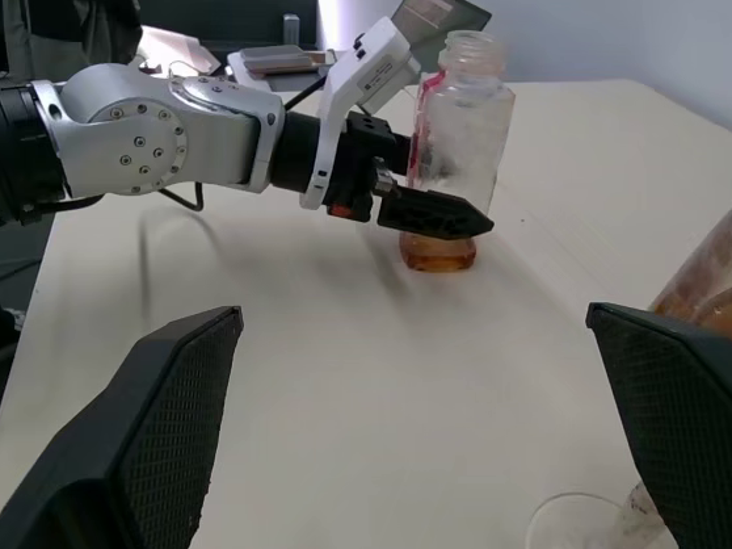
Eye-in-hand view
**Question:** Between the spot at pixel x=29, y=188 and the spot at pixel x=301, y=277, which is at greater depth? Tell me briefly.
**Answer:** It would be the spot at pixel x=301, y=277.

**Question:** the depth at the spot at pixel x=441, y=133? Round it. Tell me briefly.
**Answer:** The camera is 12 inches from the spot at pixel x=441, y=133.

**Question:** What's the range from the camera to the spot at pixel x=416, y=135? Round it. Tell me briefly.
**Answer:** 13 inches, roughly.

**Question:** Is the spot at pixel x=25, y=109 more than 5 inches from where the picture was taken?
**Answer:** yes

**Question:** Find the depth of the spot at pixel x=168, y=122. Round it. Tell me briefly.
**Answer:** About 11 inches.

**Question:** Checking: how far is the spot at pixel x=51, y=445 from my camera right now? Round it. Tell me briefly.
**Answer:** 2 inches, roughly.

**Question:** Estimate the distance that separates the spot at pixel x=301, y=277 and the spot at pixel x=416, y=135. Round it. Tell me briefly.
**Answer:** Approximately 5 inches.

